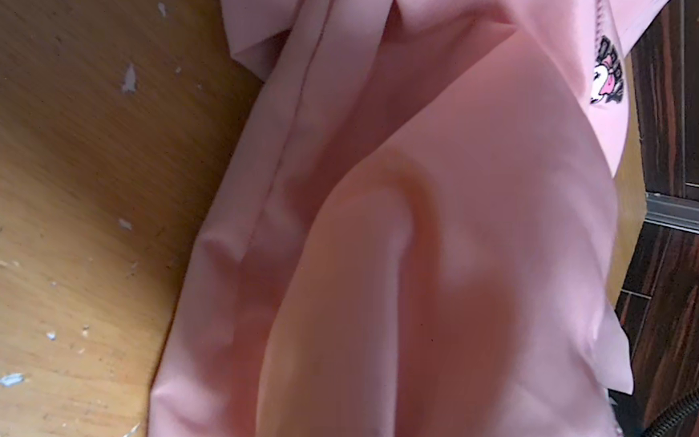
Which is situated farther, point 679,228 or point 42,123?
point 679,228

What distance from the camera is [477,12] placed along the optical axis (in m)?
0.169

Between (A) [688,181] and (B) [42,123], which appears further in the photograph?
(A) [688,181]

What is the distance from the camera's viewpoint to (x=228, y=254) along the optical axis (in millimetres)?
171

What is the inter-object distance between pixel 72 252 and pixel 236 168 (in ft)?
0.167

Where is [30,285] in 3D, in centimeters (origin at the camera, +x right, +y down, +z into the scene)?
(-8.3, 1.7, 14.2)

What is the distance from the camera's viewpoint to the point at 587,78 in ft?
0.602

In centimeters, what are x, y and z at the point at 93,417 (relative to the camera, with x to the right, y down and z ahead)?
(-7.7, 5.6, 16.3)

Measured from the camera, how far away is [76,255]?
149 millimetres

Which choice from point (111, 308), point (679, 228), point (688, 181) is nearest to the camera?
point (111, 308)

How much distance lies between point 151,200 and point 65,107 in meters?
0.035

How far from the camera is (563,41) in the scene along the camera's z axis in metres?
0.177

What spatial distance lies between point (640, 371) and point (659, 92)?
1.206 feet

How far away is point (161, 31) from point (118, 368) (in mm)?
95

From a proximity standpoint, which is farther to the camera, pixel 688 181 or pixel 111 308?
pixel 688 181

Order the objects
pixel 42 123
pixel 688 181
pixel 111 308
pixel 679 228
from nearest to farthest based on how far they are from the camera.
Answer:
pixel 42 123
pixel 111 308
pixel 688 181
pixel 679 228

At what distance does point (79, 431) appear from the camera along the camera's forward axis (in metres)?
0.161

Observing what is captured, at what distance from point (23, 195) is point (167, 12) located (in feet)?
0.200

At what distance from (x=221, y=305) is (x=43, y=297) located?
0.162ft

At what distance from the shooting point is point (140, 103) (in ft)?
0.508

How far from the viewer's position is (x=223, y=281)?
17.2 cm

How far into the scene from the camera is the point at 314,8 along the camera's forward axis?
0.162m

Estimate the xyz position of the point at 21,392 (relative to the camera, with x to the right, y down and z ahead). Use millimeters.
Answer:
(-87, 44, 146)
